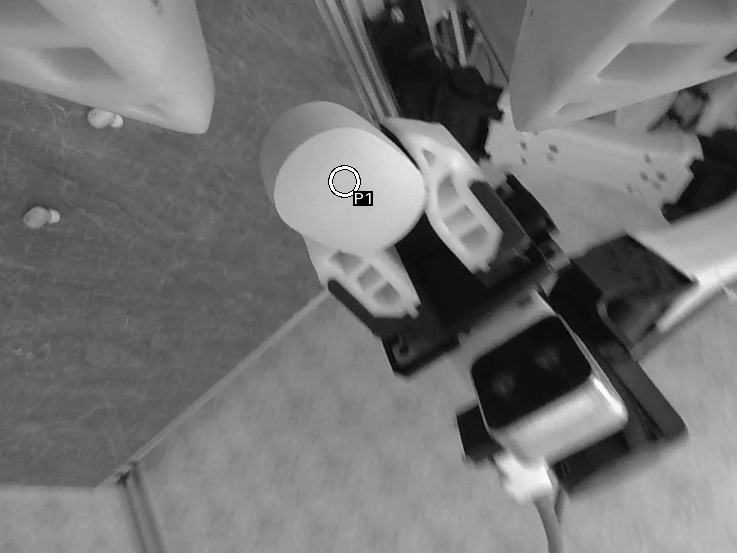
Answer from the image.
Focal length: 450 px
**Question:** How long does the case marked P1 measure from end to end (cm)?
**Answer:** 5.9

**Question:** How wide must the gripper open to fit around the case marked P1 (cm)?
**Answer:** 4.0

